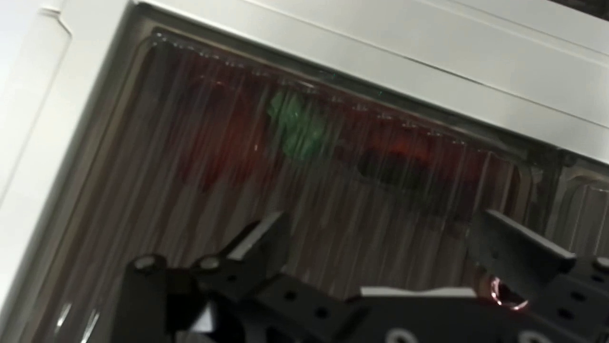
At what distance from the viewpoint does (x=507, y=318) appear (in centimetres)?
7.8

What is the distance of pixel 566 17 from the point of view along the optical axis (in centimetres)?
15.3

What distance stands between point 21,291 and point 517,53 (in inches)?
9.11

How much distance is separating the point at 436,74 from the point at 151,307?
138 millimetres

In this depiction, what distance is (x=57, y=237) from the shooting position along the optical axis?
0.15 meters

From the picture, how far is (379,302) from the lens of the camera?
0.284 feet

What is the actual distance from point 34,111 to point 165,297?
0.10 metres

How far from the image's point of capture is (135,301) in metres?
0.09

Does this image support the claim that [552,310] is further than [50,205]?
No

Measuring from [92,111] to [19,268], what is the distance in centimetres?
6.8

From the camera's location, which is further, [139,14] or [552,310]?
[139,14]

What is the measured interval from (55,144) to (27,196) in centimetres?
2.3

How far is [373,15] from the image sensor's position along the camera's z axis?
0.15 m

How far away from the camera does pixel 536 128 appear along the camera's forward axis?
15.2cm

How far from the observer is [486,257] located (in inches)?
5.68

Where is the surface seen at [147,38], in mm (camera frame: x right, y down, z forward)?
(-71, -60, 157)

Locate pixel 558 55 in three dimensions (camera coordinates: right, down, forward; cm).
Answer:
(11.1, -5.1, 15.3)

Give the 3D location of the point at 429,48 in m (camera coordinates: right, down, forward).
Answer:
(0.054, -0.054, 0.152)

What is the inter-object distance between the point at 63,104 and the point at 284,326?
0.408ft

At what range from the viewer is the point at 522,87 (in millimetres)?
152

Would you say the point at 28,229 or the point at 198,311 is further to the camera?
the point at 28,229
